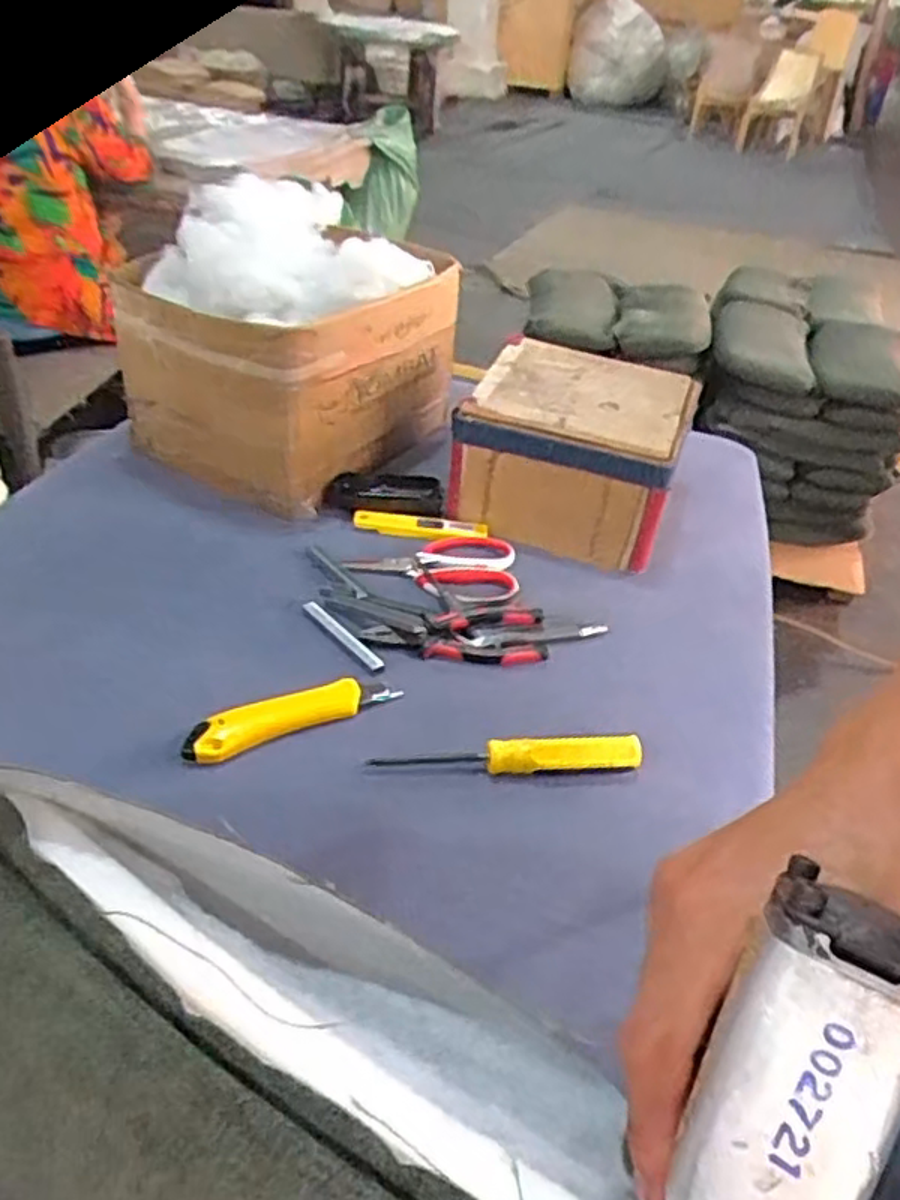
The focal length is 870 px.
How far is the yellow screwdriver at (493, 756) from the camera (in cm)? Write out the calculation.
Opposite edges: (365, 763), (642, 752)
Physical size parallel to the image plane ≈ 20.1 cm
Size in pixels = √((642 − 365)² + (763 − 752)²) = 277 px
Depth = focal length × physical size / size in pixels = 870 × 20.1 / 277 = 63.1 cm
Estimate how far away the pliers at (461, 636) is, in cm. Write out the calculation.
Opposite edges: (360, 637), (534, 633)
Physical size parallel to the image plane ≈ 14.7 cm
Size in pixels = √((534 − 360)² + (637 − 633)²) = 174 px
Depth = focal length × physical size / size in pixels = 870 × 14.7 / 174 = 73.5 cm
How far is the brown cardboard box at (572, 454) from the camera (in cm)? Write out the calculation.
Opposite edges: (452, 413), (673, 474)
Physical size parallel to the image plane ≈ 24.3 cm
Size in pixels = √((673 − 452)² + (474 − 413)²) = 229 px
Depth = focal length × physical size / size in pixels = 870 × 24.3 / 229 = 92.3 cm
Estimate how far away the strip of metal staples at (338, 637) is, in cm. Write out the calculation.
Opposite edges: (304, 604), (381, 671)
Physical size parallel to the image plane ≈ 8.7 cm
Size in pixels = √((381 − 304)² + (671 − 604)²) = 102 px
Depth = focal length × physical size / size in pixels = 870 × 8.7 / 102 = 74.2 cm
